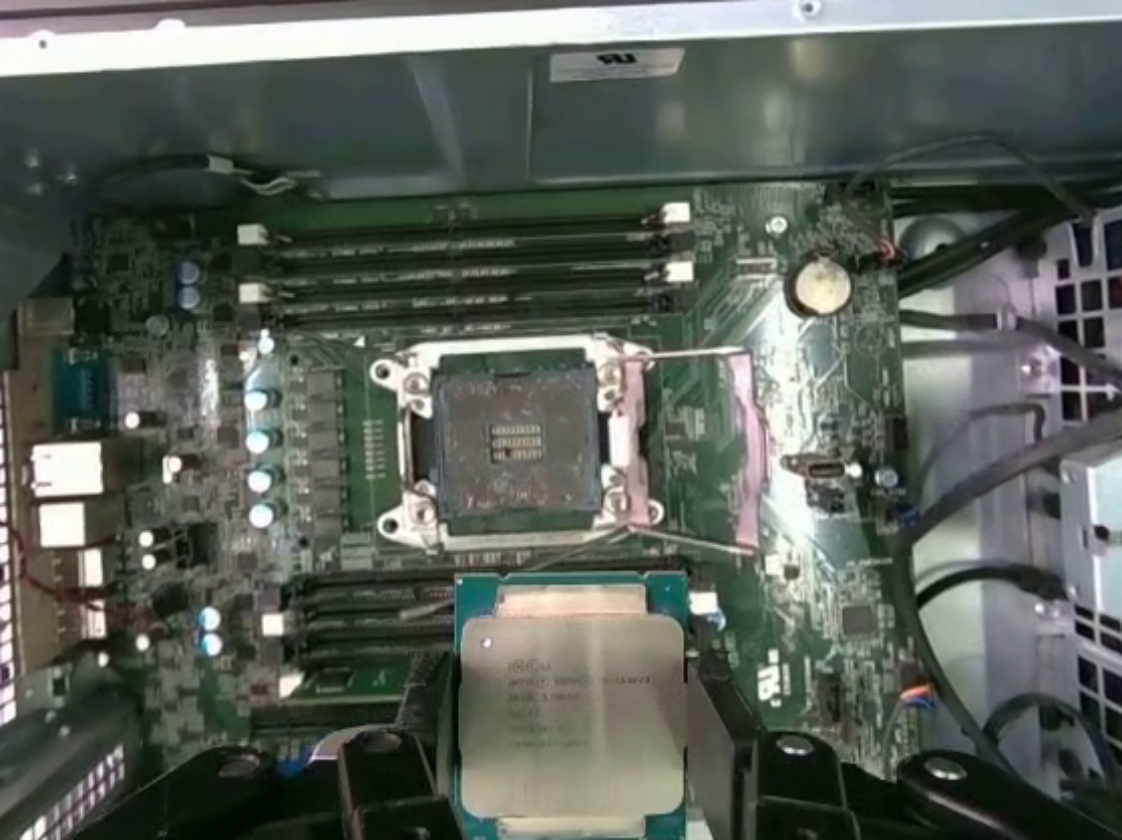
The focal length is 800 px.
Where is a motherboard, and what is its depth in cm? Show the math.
Location: (381, 400)
Opposite edges: (126, 492), (902, 474)
Size in the image = sqrt((902 - 126)^2 + (492 - 474)^2) = 776 px
True size ≈ 28.2 cm
Depth = focal length * true size / size in the image = 800 * 28.2 / 776 = 29.1 cm
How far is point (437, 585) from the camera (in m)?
0.288
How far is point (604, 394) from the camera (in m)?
0.287
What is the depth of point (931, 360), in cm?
30.7
